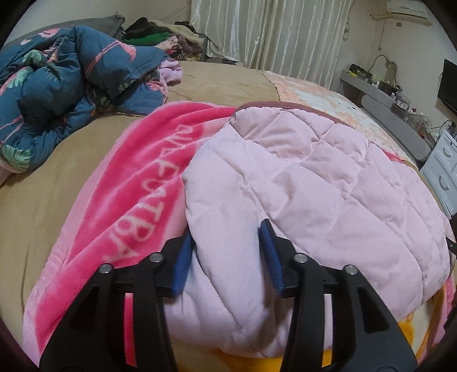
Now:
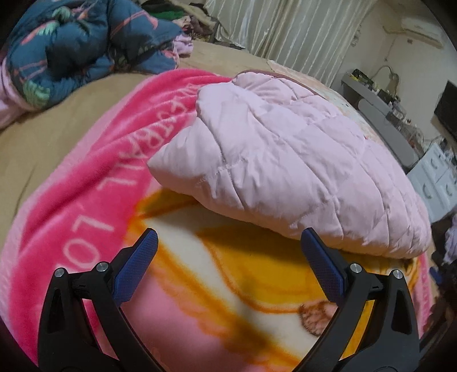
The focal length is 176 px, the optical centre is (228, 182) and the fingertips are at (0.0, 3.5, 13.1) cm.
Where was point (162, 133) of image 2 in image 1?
[151, 218]
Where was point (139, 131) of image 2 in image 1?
[121, 222]
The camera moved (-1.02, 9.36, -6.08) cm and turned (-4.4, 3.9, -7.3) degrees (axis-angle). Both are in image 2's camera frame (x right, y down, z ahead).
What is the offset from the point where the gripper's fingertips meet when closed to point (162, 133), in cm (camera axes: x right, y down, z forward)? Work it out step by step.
Match in image 1: (151, 218)
Lens distortion: too large to triangulate
Estimated depth ≈ 26.0 cm
Right of the camera ≈ -10.5 cm
Down from the camera ≈ -7.8 cm
Offset = (right, down, depth) − fingertips = (-10.5, -7.8, 26.0) − (0.0, 3.5, 13.1) = (-10.5, -11.3, 12.9) cm
Between the fingers? no
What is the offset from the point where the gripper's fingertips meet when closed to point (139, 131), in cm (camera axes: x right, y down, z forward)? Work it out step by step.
Match in image 1: (121, 222)
Lens distortion: too large to triangulate
Estimated depth ≈ 23.5 cm
Right of the camera ≈ -13.5 cm
Down from the camera ≈ -7.7 cm
Offset = (right, down, depth) − fingertips = (-13.5, -7.7, 23.5) − (0.0, 3.5, 13.1) = (-13.5, -11.2, 10.4) cm
Between the fingers? no
